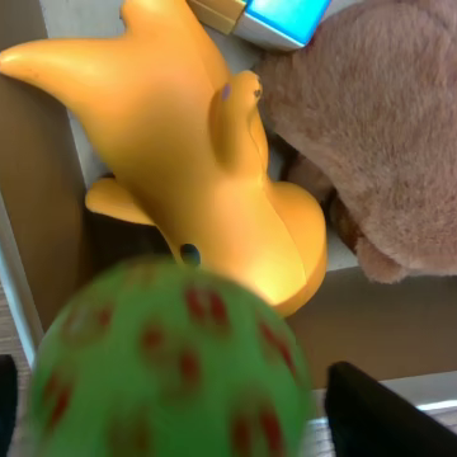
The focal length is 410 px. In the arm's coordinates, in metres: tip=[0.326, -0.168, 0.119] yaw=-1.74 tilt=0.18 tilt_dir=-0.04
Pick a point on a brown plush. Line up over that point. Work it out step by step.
Brown plush: pixel (406, 102)
Where the gripper would land: (177, 266)
Gap right in the picture: about 0.067 m
Gap up in the picture: about 0.063 m
Picture right, in the arm's axes = (cos(yaw), sin(yaw)) = (cos(-1.74), sin(-1.74)) = (-0.168, -0.986)
Picture up, in the arm's axes = (-sin(yaw), cos(yaw)) = (0.986, -0.168)
Move = gap right * picture right + gap up * picture up = 0.067 * (-0.168, -0.986) + 0.063 * (0.986, -0.168) = (0.051, -0.077) m
Target = tip + move = (0.326, -0.168) + (0.051, -0.077) = (0.377, -0.245) m
Length of the move = sqrt(0.051^2 + (-0.077)^2) = 0.092 m
Already lined up (within 0.02 m)? 0.092 >= 0.02, so no
